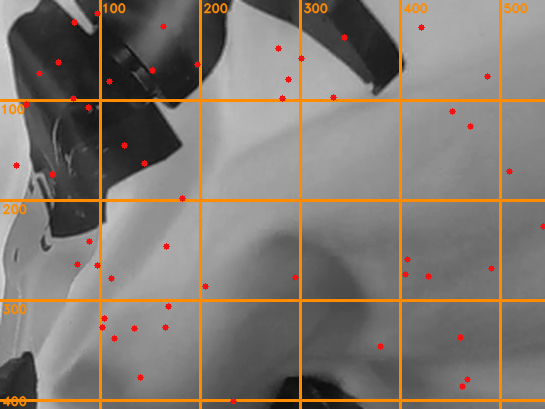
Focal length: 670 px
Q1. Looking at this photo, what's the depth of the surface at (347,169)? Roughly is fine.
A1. 11 cm

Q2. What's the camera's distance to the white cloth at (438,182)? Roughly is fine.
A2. 11 cm

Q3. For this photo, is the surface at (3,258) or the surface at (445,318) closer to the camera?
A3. the surface at (445,318)

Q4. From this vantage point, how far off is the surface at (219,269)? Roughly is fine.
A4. 12 cm

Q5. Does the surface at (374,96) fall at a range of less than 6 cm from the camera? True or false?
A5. false

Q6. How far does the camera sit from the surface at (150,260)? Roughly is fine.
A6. 13 cm

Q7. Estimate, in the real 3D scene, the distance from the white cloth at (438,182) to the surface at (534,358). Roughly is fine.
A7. 4 cm

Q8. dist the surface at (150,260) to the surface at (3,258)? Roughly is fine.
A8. 8 cm

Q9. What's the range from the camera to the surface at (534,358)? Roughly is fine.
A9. 12 cm

